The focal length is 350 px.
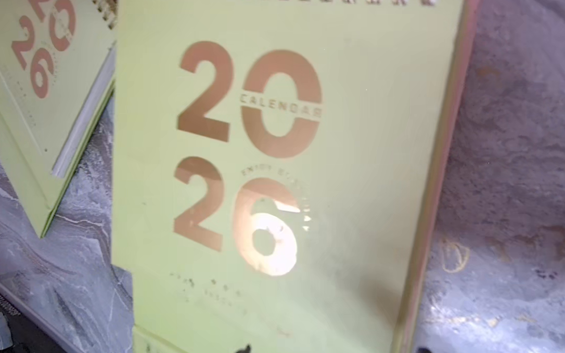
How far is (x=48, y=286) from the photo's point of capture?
1.174ft

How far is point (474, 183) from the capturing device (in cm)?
14.3

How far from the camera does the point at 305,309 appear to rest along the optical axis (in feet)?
0.440

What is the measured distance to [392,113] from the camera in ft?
0.350

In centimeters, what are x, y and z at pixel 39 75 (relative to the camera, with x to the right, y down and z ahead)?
(-19.1, -7.6, 30.5)

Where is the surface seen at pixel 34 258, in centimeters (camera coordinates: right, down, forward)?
(-23.2, 7.2, 36.8)

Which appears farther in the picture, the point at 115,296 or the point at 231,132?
the point at 115,296

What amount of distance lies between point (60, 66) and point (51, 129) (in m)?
0.047

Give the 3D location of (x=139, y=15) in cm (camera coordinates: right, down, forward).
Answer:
(-6.2, -6.7, 16.4)

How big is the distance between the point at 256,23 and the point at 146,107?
0.223 feet

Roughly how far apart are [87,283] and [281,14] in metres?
0.287

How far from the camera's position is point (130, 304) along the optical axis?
0.289 m

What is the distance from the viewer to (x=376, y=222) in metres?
0.113

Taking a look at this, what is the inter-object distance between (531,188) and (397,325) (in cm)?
7.7

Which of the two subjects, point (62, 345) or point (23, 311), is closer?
point (62, 345)

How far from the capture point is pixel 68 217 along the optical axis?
0.328 meters

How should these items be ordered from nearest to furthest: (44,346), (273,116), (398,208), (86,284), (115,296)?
(398,208), (273,116), (115,296), (86,284), (44,346)

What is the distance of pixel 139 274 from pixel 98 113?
5.70 inches

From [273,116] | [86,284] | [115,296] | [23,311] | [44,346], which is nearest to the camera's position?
[273,116]

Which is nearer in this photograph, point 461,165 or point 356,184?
point 356,184

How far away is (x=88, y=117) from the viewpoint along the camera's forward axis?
0.279 m

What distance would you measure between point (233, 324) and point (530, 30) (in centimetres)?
16.8

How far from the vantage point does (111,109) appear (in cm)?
28.1
